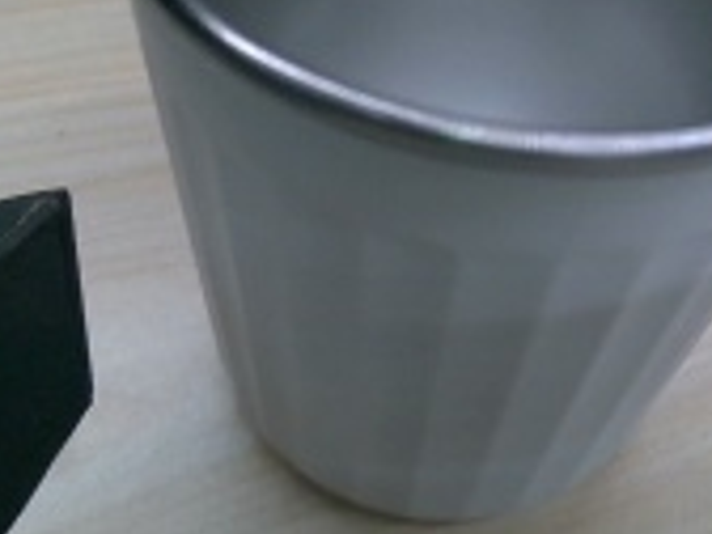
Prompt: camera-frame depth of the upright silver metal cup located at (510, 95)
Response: 152mm.

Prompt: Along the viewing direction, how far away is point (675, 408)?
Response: 167mm.

